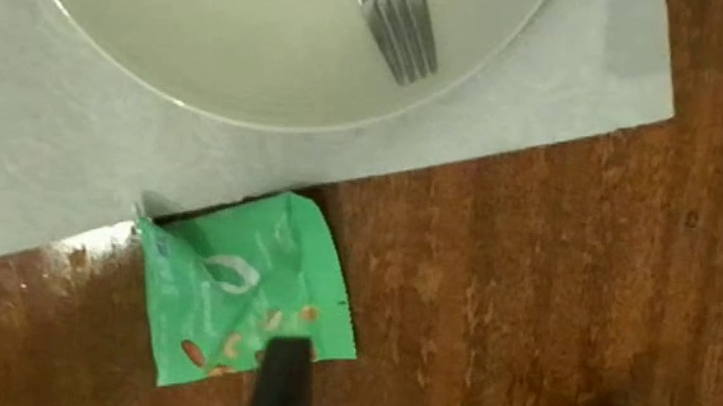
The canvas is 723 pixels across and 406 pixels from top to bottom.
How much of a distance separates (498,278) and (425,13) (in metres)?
0.126

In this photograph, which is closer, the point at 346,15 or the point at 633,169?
the point at 346,15

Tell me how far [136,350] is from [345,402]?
0.101 metres

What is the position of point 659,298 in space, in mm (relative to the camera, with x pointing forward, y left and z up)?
(429, -139, -45)

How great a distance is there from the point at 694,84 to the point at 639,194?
5.2cm

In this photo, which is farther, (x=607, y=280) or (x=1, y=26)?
(x=607, y=280)

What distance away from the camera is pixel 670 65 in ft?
1.305

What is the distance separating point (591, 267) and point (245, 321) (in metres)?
0.159

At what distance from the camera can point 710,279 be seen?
1.401 ft

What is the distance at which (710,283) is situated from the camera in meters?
0.428

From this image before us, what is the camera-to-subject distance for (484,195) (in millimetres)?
413

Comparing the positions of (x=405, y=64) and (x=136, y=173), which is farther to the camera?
(x=136, y=173)

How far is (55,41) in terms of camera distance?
384 millimetres

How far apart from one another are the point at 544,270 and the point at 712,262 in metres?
0.078

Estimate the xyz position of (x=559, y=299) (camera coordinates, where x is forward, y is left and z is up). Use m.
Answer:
(0.429, -0.092, -0.045)

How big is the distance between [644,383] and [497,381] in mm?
72

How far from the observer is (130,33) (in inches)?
14.60

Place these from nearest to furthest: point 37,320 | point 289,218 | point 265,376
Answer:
1. point 265,376
2. point 289,218
3. point 37,320

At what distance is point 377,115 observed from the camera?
37.6 cm

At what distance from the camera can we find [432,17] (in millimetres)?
380

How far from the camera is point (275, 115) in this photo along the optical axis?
0.377 metres

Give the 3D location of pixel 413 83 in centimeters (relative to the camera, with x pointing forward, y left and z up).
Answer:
(37.9, -2.1, 4.8)

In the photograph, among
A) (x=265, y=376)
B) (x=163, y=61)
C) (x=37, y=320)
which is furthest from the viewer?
(x=37, y=320)
